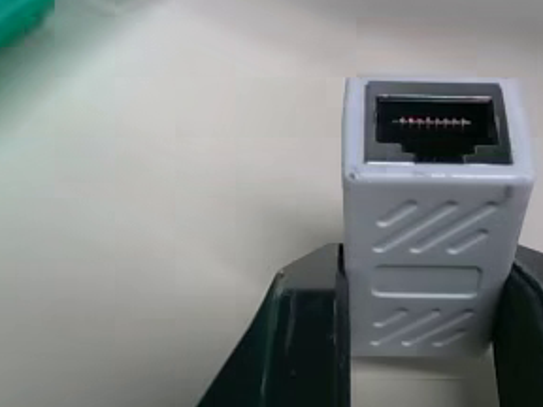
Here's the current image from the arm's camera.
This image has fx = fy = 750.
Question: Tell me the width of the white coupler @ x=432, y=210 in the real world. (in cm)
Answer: 2

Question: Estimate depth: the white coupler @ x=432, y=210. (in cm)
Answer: 8

